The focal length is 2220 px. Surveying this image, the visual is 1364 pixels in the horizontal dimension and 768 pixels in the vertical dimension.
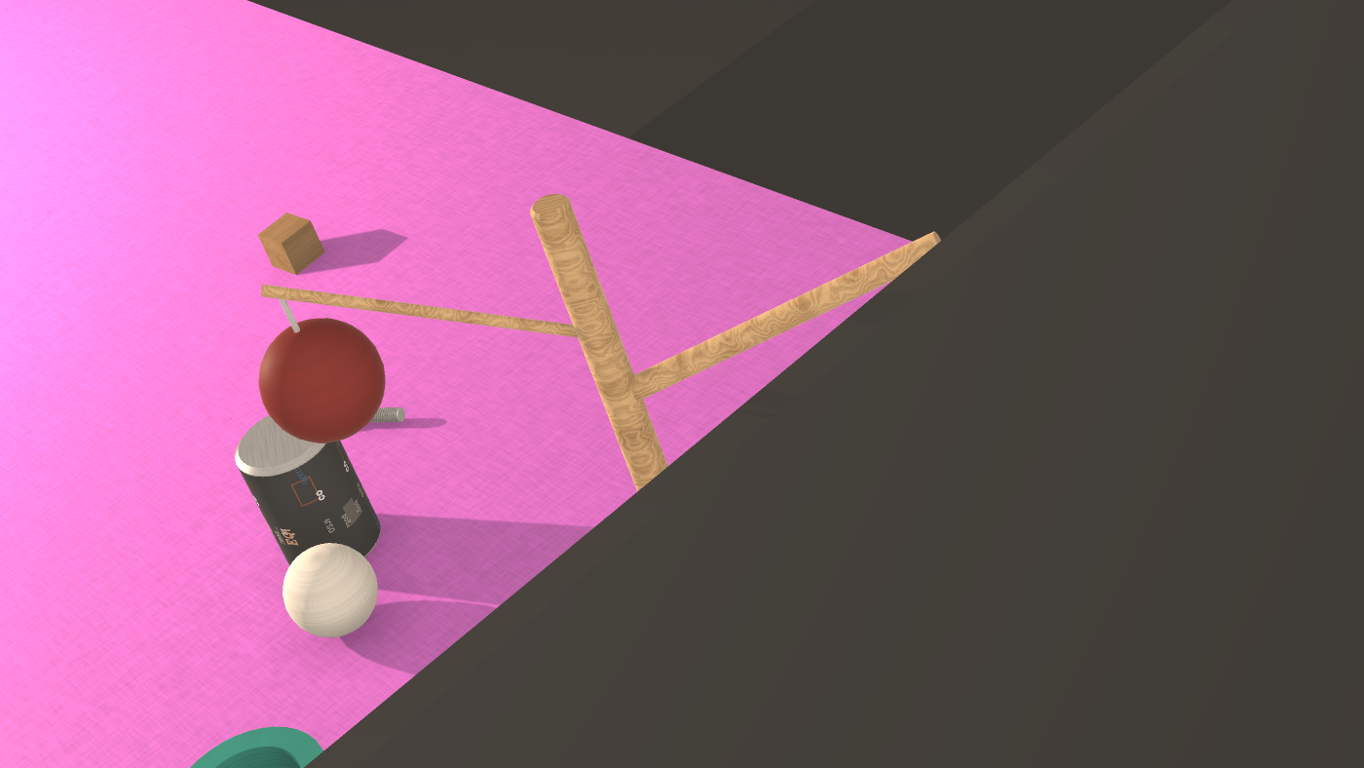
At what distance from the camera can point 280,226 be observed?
199.0 cm

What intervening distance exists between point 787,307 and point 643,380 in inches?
3.48

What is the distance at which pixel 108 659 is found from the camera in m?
1.636

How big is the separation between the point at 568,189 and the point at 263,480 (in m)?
0.502

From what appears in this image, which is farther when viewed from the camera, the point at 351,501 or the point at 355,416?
the point at 351,501

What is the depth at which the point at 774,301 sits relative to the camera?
1754 mm

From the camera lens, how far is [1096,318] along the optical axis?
115.3 cm

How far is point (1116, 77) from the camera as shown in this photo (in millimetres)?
3252

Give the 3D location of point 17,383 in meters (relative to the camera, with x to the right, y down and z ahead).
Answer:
(-0.593, 0.000, 1.976)

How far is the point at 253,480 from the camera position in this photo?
158.5cm

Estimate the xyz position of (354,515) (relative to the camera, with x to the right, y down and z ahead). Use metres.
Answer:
(-0.240, 0.096, 1.622)

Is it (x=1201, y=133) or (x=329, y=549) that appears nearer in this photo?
(x=1201, y=133)

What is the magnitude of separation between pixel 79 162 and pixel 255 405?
569 millimetres

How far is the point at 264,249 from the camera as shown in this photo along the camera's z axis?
6.558 ft

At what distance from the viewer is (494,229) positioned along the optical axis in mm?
1955

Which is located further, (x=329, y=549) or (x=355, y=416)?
(x=329, y=549)

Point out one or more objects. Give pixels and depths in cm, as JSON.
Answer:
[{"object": "ball", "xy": [322, 380], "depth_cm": 114.9}]

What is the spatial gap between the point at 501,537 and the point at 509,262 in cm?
35.9
